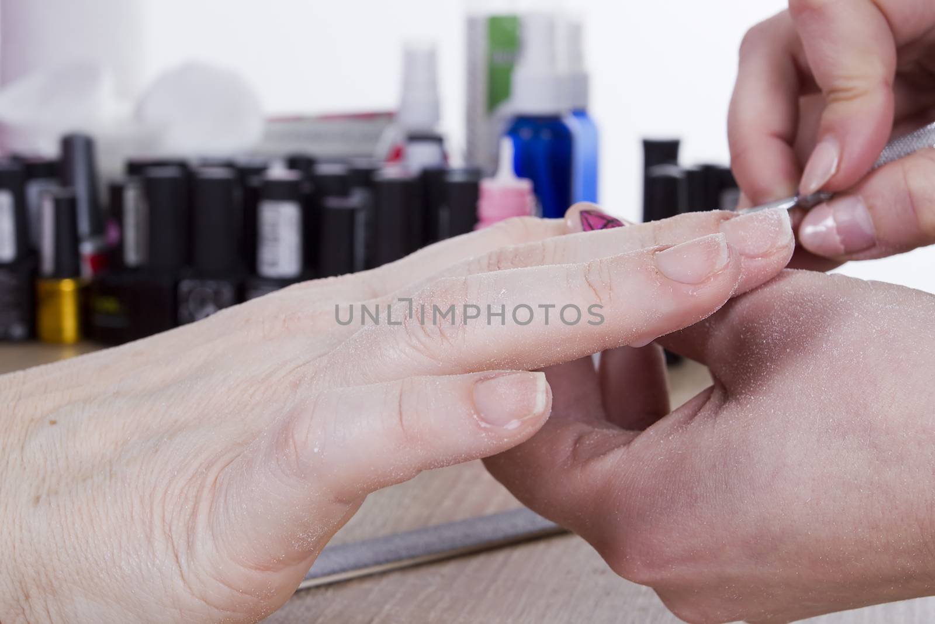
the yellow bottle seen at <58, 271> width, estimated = 20mm
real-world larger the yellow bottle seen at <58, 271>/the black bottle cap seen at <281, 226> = The yellow bottle
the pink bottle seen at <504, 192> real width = 25mm
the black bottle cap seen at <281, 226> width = 23mm
